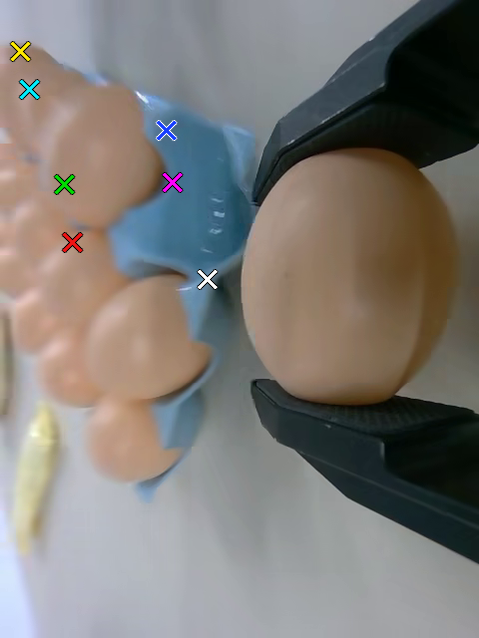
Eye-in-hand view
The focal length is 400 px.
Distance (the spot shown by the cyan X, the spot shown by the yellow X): 3.1 centimetres.
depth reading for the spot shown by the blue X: 12.5 centimetres.
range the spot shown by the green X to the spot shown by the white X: 6.3 centimetres.
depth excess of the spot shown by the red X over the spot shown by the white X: 2.9 centimetres.
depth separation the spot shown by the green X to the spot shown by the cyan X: 3.8 centimetres.
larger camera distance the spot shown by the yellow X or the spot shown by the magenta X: The spot shown by the yellow X.
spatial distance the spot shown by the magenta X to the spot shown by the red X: 4.9 centimetres.
